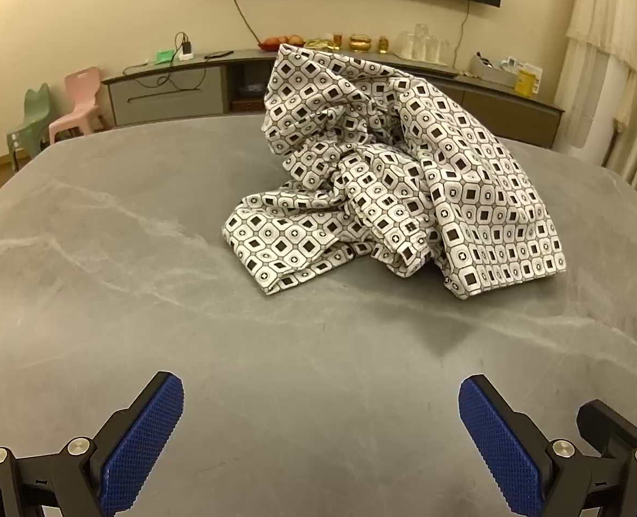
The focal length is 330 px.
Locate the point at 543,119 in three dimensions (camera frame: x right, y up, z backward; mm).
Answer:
(1240, 794, -1434)

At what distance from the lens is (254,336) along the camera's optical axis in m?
0.21

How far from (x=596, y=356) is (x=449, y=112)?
0.24m

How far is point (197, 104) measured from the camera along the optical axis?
1540 millimetres

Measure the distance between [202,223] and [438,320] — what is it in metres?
0.23

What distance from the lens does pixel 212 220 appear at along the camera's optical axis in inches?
12.30

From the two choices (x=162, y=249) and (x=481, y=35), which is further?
(x=481, y=35)

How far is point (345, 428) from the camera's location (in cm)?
16.6

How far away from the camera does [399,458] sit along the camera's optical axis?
15.2cm

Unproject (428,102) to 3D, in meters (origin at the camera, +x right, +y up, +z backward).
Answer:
(0.088, 0.126, -0.237)

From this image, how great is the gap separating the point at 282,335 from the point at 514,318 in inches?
7.00

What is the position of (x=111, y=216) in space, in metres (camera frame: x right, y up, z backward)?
(-0.230, 0.050, -0.321)

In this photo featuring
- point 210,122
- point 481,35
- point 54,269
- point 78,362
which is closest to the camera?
point 78,362

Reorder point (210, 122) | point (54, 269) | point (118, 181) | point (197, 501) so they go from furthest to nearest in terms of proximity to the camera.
point (210, 122), point (118, 181), point (54, 269), point (197, 501)

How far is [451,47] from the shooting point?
157.3 cm

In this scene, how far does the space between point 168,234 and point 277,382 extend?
0.19m

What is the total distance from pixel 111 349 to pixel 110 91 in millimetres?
1910

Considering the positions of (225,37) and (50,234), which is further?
(225,37)

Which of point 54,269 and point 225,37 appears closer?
point 54,269

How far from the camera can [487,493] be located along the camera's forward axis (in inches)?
5.18

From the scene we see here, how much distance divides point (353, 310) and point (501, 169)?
0.550ft

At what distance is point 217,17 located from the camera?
148.6 cm

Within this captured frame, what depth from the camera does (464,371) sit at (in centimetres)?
19.3
